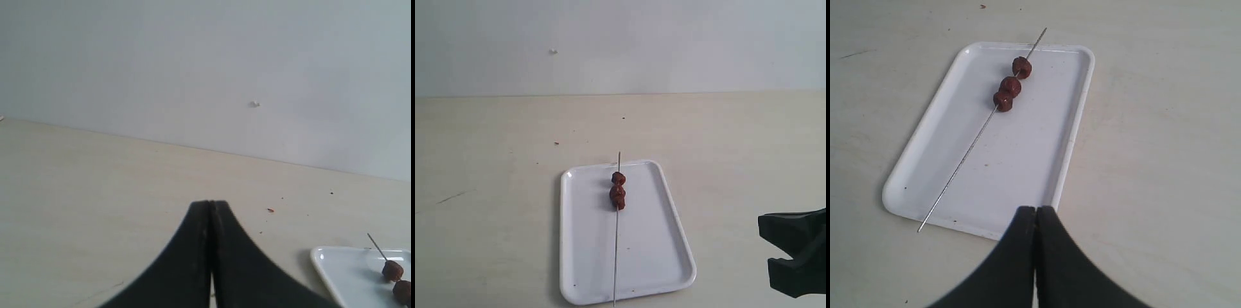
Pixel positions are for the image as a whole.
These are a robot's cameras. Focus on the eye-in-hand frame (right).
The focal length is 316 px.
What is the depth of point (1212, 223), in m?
0.271
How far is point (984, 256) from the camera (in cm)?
29.5
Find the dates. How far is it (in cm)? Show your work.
Pixel: (1011, 86)
Edge pixels: (1002, 81), (1021, 90)
Size in the image = sqrt((1021 - 1002)**2 + (90 - 81)**2) = 21 px
True size ~ 2.5 cm
Depth = focal length * true size / size in the image = 316 * 2.5 / 21 = 37.6 cm
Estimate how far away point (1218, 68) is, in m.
0.353
